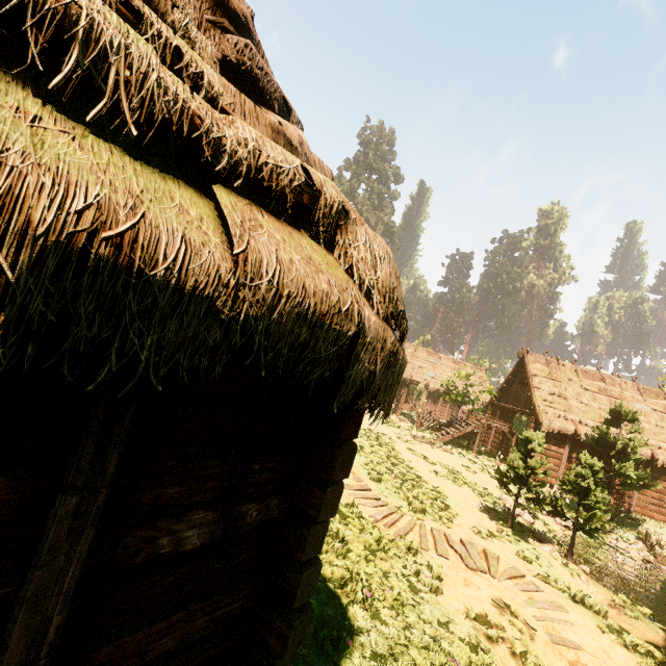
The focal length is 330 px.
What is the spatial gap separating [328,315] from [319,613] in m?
5.23

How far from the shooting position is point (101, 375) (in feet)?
3.67

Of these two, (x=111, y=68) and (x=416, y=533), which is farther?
(x=416, y=533)

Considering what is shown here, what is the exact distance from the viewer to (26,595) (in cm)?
153

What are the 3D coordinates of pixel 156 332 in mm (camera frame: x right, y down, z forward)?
(-630, -2, 1188)

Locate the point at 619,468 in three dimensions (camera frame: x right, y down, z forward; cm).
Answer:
(1396, 661, 1622)

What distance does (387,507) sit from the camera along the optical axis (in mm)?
10391

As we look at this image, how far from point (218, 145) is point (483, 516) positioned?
14830 mm

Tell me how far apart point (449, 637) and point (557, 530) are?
44.6 feet

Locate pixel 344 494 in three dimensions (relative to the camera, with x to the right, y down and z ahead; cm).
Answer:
(36, 481, 991)

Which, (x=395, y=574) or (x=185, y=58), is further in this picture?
(x=395, y=574)

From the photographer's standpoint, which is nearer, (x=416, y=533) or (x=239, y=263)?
(x=239, y=263)

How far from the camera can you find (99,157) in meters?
1.12

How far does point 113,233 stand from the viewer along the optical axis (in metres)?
1.00

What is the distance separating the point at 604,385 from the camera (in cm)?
2228

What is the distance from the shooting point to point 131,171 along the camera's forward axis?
1.23 metres

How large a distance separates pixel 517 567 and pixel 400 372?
982 centimetres

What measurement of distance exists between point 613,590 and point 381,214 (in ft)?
219

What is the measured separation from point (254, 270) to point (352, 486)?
419 inches

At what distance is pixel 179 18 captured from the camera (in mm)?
2119

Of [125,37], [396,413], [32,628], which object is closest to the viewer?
[125,37]

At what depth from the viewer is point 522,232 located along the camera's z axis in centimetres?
7700

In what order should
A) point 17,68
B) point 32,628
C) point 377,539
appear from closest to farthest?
point 17,68
point 32,628
point 377,539
